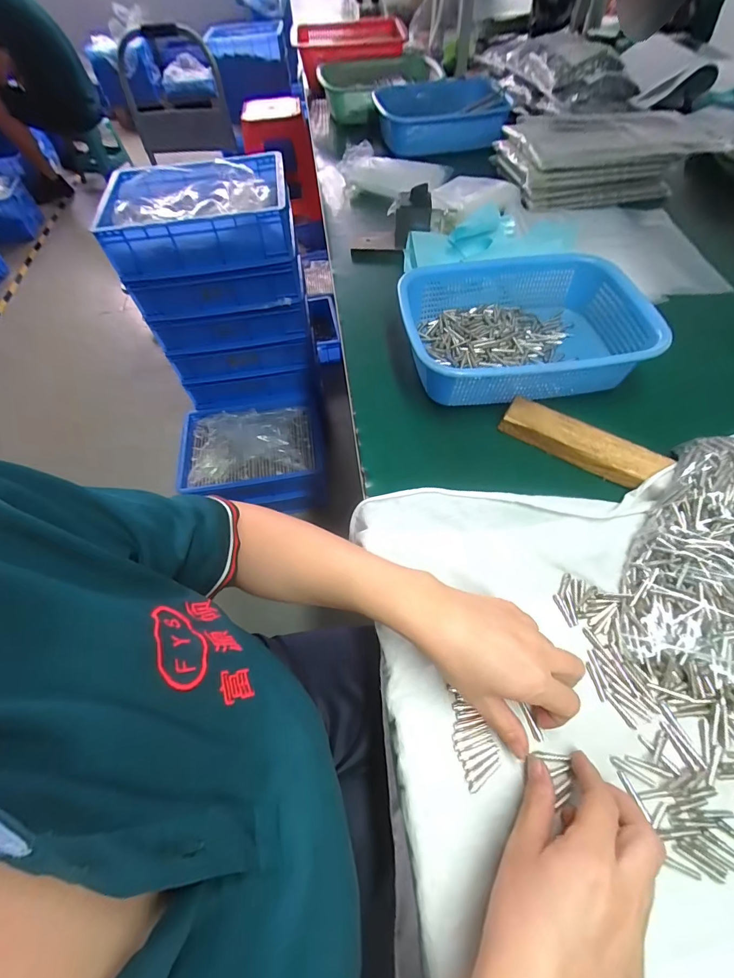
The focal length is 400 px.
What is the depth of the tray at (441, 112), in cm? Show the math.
Edge pixels: (379, 124), (510, 108)
Real span ≈ 29.2 cm
Span in pixels = sqrt((510 - 379)^2 + (124 - 108)^2) = 132 px
Distance = focal length * real span / span in pixels = 400 * 29.2 / 132 = 88.5 cm
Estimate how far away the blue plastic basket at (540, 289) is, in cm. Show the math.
Edge pixels: (408, 342), (664, 318)
Real span ≈ 31.9 cm
Span in pixels = sqrt((664 - 408)^2 + (342 - 318)^2) = 257 px
Distance = focal length * real span / span in pixels = 400 * 31.9 / 257 = 49.6 cm
